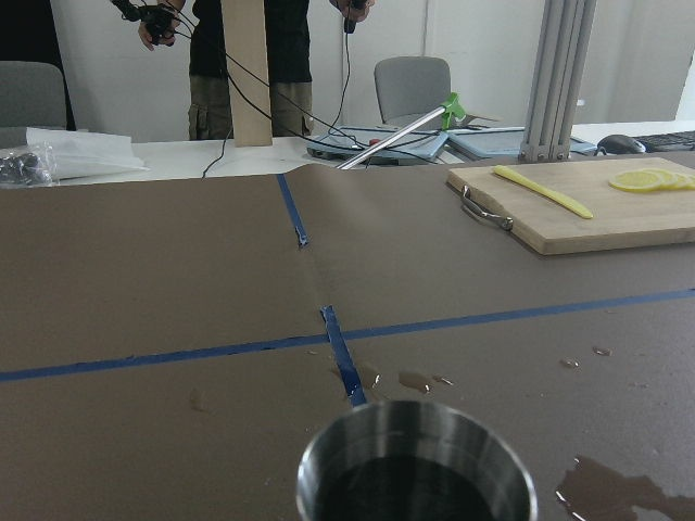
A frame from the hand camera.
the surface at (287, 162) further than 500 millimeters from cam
Yes.
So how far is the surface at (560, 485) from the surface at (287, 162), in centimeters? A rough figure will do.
Around 99 centimeters.
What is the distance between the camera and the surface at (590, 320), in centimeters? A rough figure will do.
Around 37 centimeters.
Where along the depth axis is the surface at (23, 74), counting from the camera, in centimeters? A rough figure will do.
Around 196 centimeters.
